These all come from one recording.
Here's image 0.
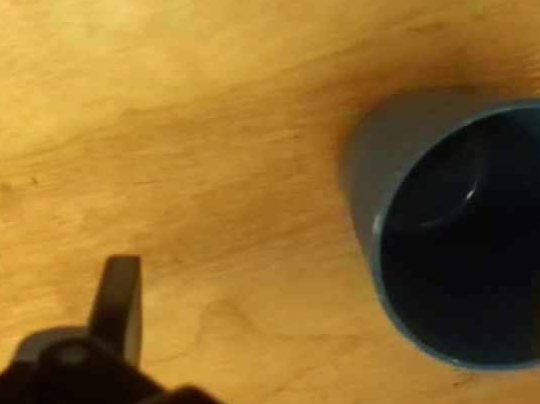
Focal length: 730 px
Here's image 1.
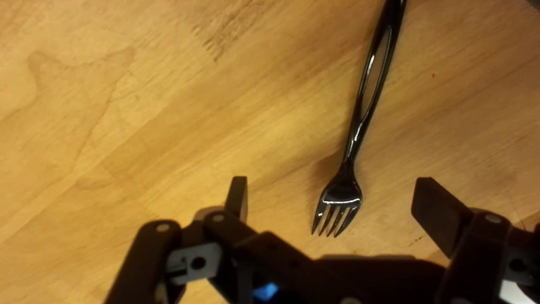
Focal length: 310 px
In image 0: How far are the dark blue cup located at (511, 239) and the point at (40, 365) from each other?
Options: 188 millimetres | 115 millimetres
188 millimetres
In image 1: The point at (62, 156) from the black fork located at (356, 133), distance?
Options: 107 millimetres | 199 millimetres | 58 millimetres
199 millimetres
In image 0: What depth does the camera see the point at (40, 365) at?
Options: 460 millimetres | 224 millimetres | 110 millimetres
110 millimetres
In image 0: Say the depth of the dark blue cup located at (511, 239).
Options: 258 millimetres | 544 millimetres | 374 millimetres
258 millimetres
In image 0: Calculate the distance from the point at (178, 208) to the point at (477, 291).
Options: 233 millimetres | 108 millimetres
108 millimetres
